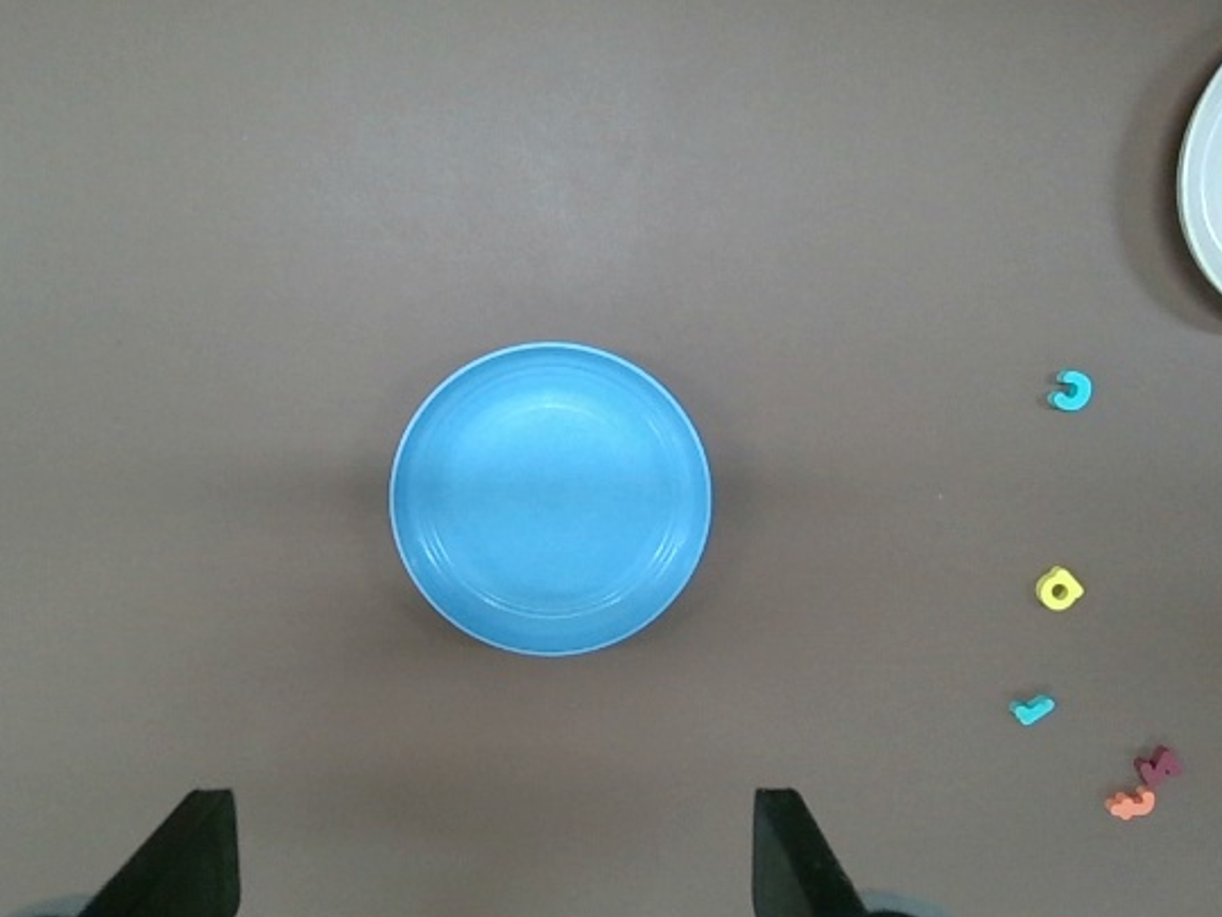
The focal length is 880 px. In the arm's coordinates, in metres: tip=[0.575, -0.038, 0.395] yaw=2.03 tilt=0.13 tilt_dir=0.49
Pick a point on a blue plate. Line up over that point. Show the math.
Blue plate: pixel (553, 478)
Where the gripper would land: (533, 438)
Offset right in the image: about 0.012 m
Offset up in the image: about -0.027 m
Image right, in the arm's axes = (cos(yaw), sin(yaw)) = (cos(2.03), sin(2.03)) = (-0.443, 0.896)
Image up, in the arm's axes = (-sin(yaw), cos(yaw)) = (-0.896, -0.443)
Move = offset right * image right + offset up * image up = 0.012 * (-0.443, 0.896) + (-0.027) * (-0.896, -0.443) = (0.019, 0.023) m
New position = tip + move = (0.575, -0.038) + (0.019, 0.023) = (0.594, -0.015) m
Distance to move = sqrt(0.019^2 + 0.023^2) = 0.030 m
Lined up before moving (within 0.02 m)? 0.030 >= 0.02, so no
